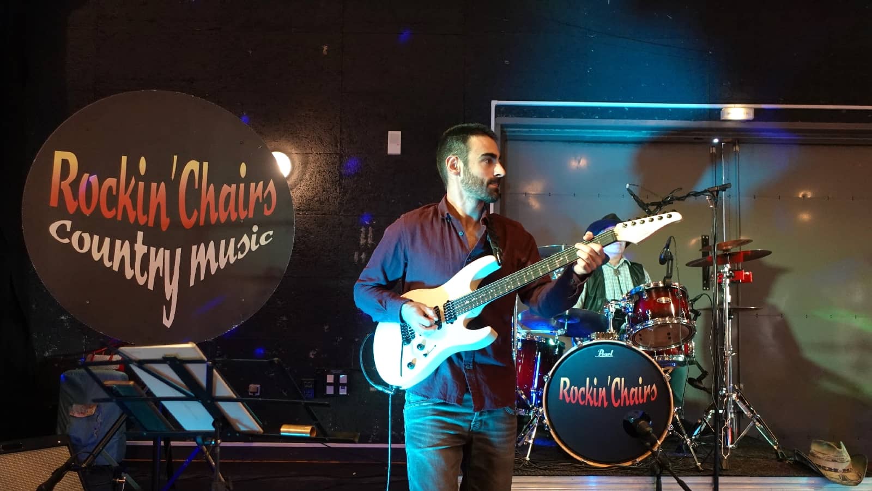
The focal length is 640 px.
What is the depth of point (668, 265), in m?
5.203
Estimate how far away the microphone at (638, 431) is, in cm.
444.1
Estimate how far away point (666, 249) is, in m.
5.086
